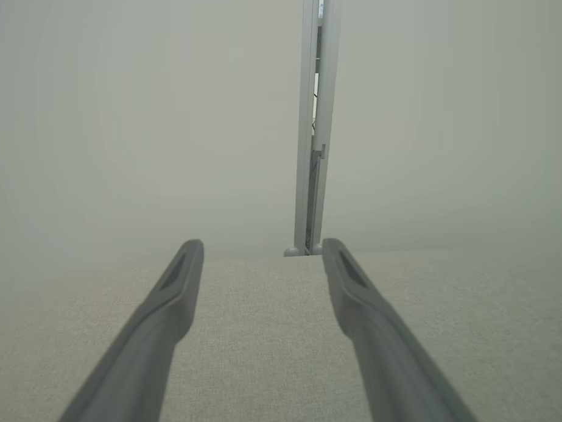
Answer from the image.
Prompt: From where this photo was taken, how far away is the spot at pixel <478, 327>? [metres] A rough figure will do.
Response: 0.32m.

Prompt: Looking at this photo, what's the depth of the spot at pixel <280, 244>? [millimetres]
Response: 776mm.

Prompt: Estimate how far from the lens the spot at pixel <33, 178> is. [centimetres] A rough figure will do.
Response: 64cm.

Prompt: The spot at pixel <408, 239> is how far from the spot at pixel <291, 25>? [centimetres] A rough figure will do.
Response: 59cm.

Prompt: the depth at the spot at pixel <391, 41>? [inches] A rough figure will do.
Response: 25in.

